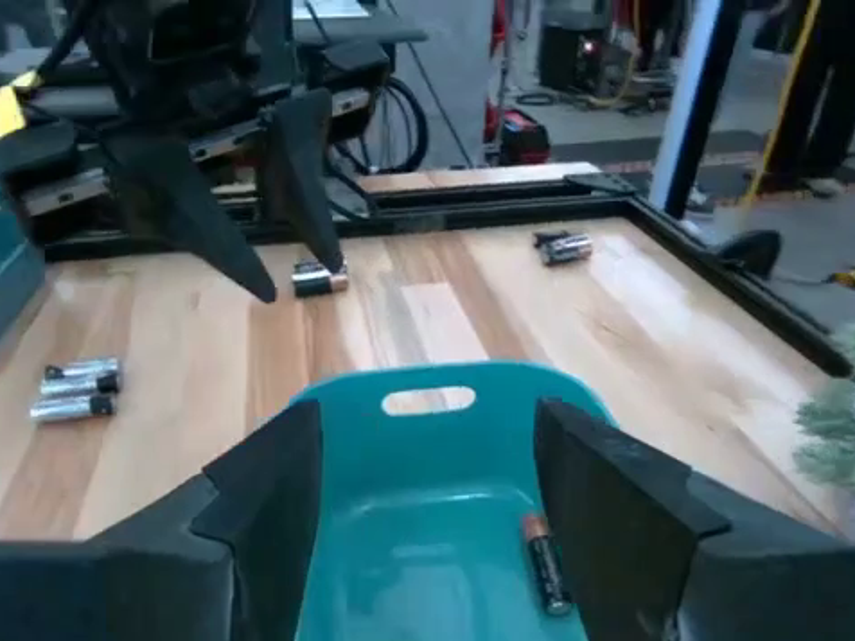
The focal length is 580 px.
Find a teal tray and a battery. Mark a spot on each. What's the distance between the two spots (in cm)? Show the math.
Teal tray: at (423, 582), depth ≈ 27.7 cm
Battery: at (79, 406), depth ≈ 37.5 cm
Offset across the image ≈ 22.4 cm
Depth offset = 37.5 - 27.7 = 9.8 cm
Straight-line distance = √(offset across the image² + depth offset²) = √(22.4² + 9.8²) = 24.4 cm
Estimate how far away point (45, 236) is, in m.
0.24
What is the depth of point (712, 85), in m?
2.17
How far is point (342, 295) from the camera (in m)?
0.51
